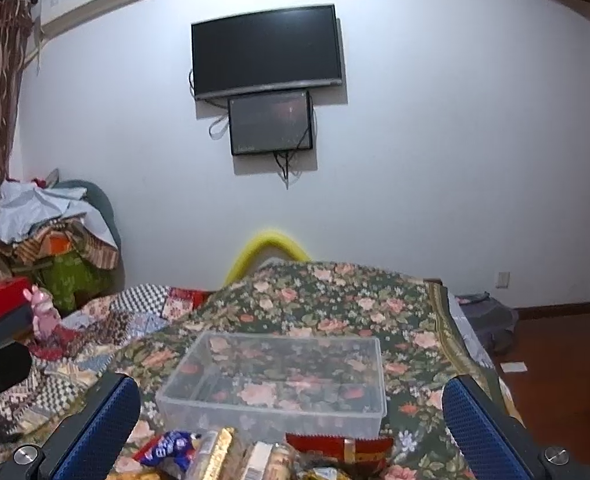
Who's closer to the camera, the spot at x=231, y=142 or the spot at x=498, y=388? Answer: The spot at x=498, y=388
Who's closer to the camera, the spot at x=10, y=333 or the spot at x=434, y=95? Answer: The spot at x=10, y=333
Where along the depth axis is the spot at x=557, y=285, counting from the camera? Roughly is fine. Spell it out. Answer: One hundred seventy-five centimetres
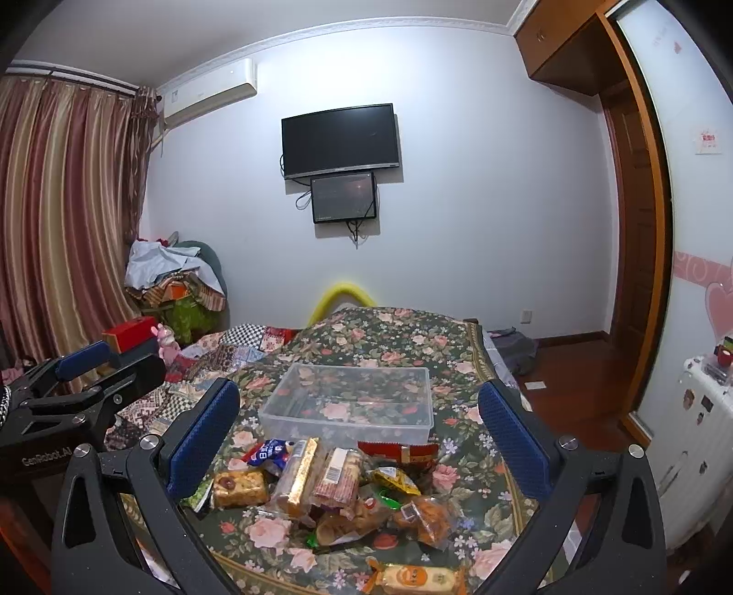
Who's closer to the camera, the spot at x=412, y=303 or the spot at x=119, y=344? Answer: The spot at x=119, y=344
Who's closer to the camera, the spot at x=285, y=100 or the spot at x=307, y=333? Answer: The spot at x=307, y=333
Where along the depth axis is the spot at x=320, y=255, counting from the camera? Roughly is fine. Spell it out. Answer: One hundred eighty-three centimetres
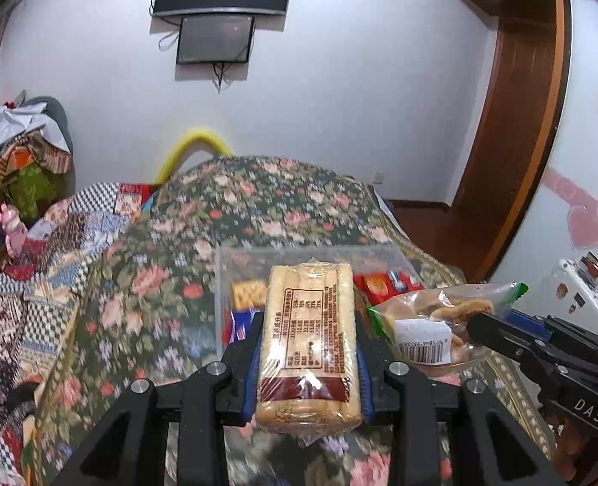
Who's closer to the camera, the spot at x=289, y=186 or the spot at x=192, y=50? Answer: The spot at x=289, y=186
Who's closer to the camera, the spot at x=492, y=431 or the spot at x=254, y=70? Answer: The spot at x=492, y=431
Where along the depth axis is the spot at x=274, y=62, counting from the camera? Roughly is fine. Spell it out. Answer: One hundred twenty-four centimetres
